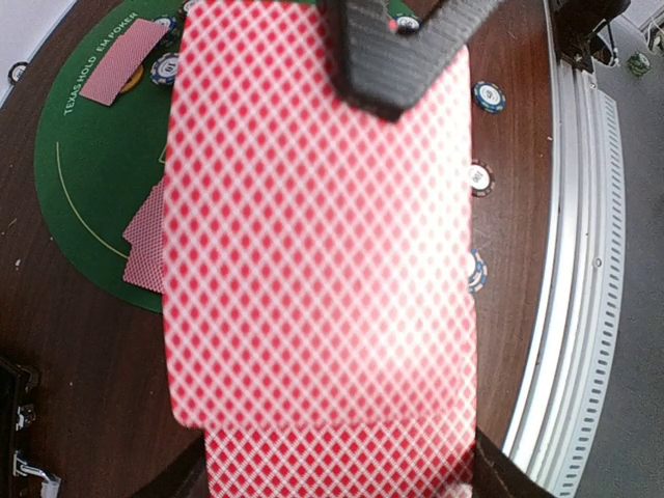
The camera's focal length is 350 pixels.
Give me the depth of the top card located at [323, 240]. Use centimeters. No need to be exact. Write numbers in words.
Six centimetres
Now determine: the spot at pixel [497, 411] or the spot at pixel [394, 170], which is farther from the camera?
The spot at pixel [497, 411]
Distance of the spot at pixel [357, 483] relative to the top card located at [323, 240]? Use centimeters. No need to be exact. Write numbers in words.
Five centimetres
Estimate the distance from the camera to the spot at pixel [357, 483]. Use centimeters. No need to be exact. Write numbers in words.
Seven centimetres
Report the depth value at the spot at pixel [231, 314]. Use centimeters. No need to be exact. Write numbers in words.
Six centimetres
Which is the closer of the two, the spot at pixel [599, 68] or the spot at pixel [555, 458]?
The spot at pixel [555, 458]
